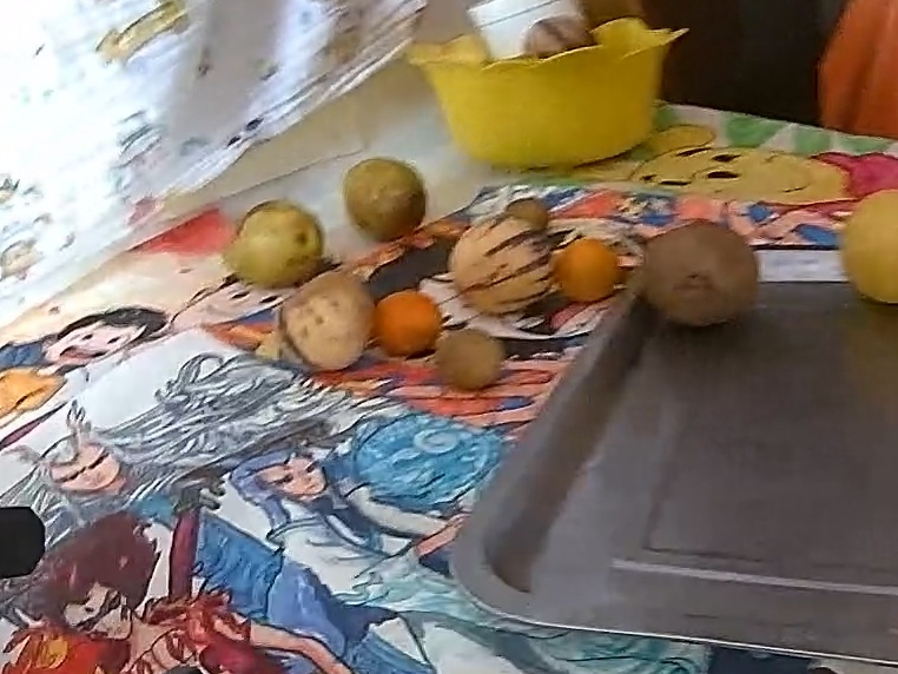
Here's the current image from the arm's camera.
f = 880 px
Distance to the camera of the smooth metal tray at (823, 501), compared with the yellow plastic bowl at (552, 106): closer.
Moving the yellow plastic bowl at (552, 106) over to the brown kiwi requires a horizontal shift in the frame to the right.
In the photo, the yellow plastic bowl at (552, 106) appears, relative to the smooth metal tray at (823, 501), more to the left.
Looking at the image, the yellow plastic bowl at (552, 106) is positioned relative to the smooth metal tray at (823, 501) in this vertical direction: up.
the on-screen vertical direction for getting the brown kiwi to the smooth metal tray at (823, 501) is down
